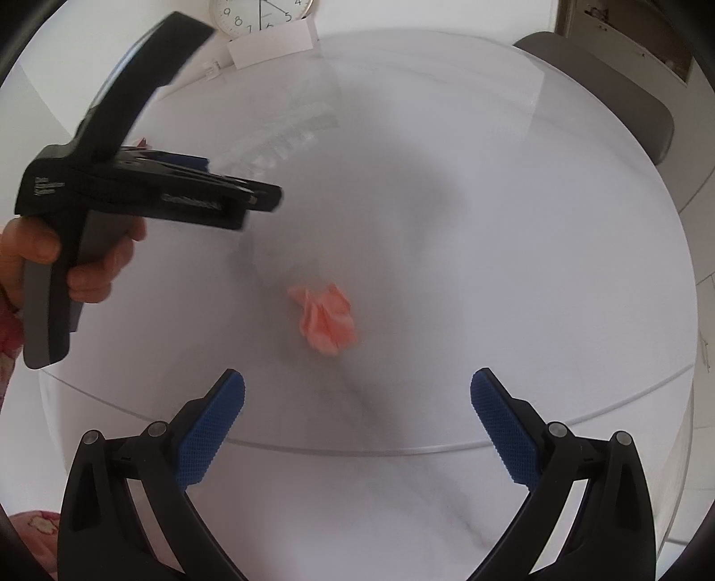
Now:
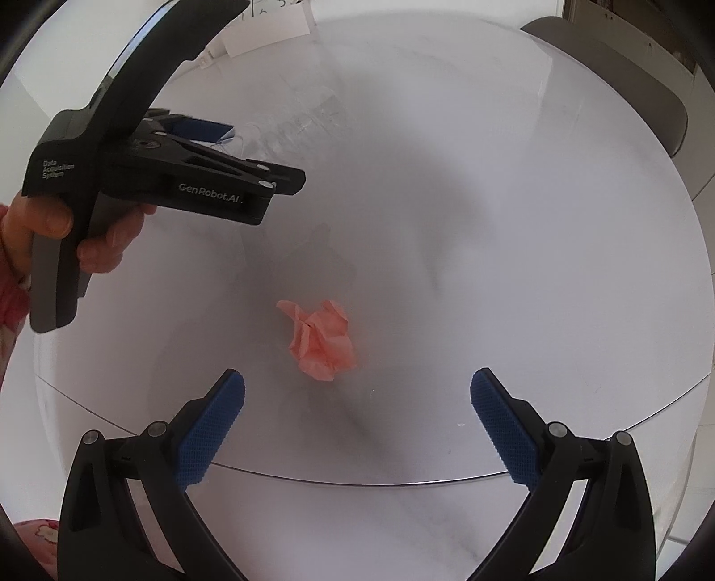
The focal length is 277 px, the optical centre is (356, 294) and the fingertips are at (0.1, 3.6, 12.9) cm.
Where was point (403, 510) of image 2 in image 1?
[400, 478]
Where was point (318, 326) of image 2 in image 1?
[325, 306]
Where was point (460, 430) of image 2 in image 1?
[455, 399]
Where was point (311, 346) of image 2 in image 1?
[318, 323]
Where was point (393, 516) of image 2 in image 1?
[391, 485]
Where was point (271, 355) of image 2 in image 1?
[280, 337]
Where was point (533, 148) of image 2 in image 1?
[521, 155]
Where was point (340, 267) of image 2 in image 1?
[343, 257]
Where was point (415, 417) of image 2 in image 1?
[412, 387]
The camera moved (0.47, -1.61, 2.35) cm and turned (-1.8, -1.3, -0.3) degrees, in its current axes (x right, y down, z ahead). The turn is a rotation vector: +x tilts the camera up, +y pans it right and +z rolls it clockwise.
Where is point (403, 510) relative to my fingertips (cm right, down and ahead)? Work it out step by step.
Match in image 1: (400, 478)
Lens distortion: too large to triangulate
Depth ~ 12.7 cm
Right of the camera ~ 2.8 cm
Down from the camera ~ 13.0 cm
Offset = (right, down, depth) - fingertips = (2.8, 13.0, 12.7) - (0.1, 3.6, 12.9) = (2.7, 9.4, -0.2) cm
If I closed now, would that point be between the fingertips? no
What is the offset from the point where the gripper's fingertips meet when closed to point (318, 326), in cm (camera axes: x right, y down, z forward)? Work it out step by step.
Match in image 1: (325, 306)
Lens distortion: small
With the camera's turn undone = (325, 306) rotated by (1.8, 1.3, 0.3) degrees = (331, 297)
Parallax in y = 297 - 326 = -29 px
Pixels from centre = 297 - 294 = 3 px
Depth = (focal length * move down - pixels from centre * move ahead) / parallax = (277 * (-1.61) - 3 * 2.35) / (-29) = (-445.97 - 7.05) / (-29) = -453.02 / (-29) = 15.6 cm
Right of the camera = (x - centre x) * depth / focal length = (318 - 356) * 15.6 / 277 = -2.1 cm
Down from the camera = (y - centre y) * depth / focal length = (326 - 294) * 15.6 / 277 = 1.8 cm
Offset = (right, down, depth) - fingertips = (-2.1, 1.8, 15.6) - (0.1, 3.6, 12.9) = (-2.2, -1.8, 2.7) cm
If I closed now, would that point be between the fingertips? no
